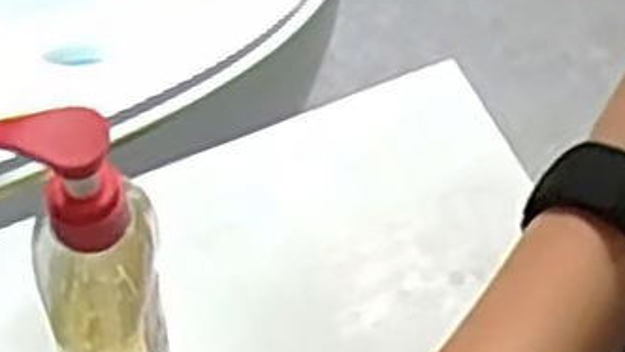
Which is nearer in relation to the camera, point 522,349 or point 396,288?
point 522,349

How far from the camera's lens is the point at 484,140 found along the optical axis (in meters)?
0.634

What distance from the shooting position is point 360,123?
0.632 m

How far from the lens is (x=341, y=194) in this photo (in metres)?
0.615

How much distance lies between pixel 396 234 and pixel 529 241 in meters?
0.235

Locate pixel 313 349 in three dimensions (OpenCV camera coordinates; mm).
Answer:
(1, 81, 572)

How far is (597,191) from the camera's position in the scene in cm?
35.8

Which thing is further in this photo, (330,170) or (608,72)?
(608,72)

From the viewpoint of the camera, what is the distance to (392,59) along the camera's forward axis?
1.734 metres

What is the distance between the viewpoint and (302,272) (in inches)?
23.38

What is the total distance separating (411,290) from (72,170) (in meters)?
0.248

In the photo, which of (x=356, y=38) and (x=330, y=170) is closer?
(x=330, y=170)

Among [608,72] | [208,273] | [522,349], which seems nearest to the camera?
[522,349]

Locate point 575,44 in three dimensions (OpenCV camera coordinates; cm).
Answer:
(37.5, -18.8, 172.9)

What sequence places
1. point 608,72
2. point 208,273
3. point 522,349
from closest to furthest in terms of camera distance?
point 522,349 < point 208,273 < point 608,72

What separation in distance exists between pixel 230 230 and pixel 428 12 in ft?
4.014

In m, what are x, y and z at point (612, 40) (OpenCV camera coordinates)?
(0.427, -0.193, 1.721)

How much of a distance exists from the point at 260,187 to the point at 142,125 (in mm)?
558

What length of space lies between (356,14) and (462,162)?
1127 millimetres

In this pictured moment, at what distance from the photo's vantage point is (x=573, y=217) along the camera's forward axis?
36.0cm

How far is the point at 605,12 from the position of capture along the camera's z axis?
1.777 meters

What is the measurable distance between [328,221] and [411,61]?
1.157 metres

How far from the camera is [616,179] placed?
356 millimetres
